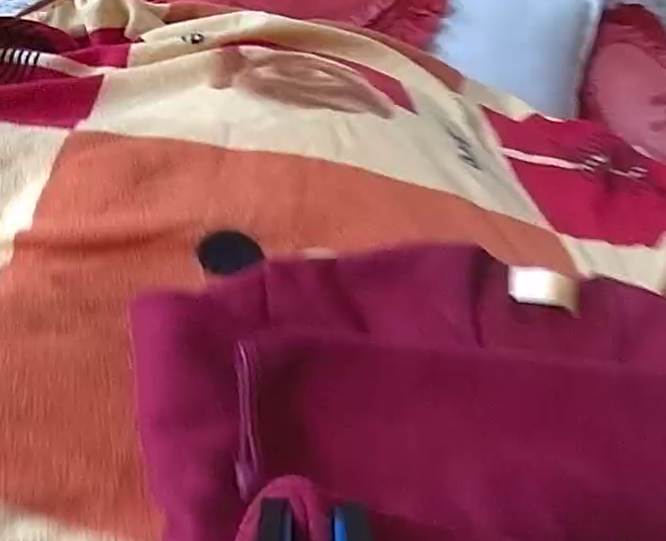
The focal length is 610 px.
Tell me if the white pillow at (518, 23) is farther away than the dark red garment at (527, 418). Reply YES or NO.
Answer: YES
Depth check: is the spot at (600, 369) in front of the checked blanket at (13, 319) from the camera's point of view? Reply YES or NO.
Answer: NO
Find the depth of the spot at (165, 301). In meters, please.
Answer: I'd say 0.261 m.
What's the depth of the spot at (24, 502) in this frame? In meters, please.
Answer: 0.207 m from the camera.
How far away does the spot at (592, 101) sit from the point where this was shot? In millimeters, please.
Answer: 896 mm from the camera.
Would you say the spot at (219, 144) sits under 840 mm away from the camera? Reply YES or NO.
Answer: YES
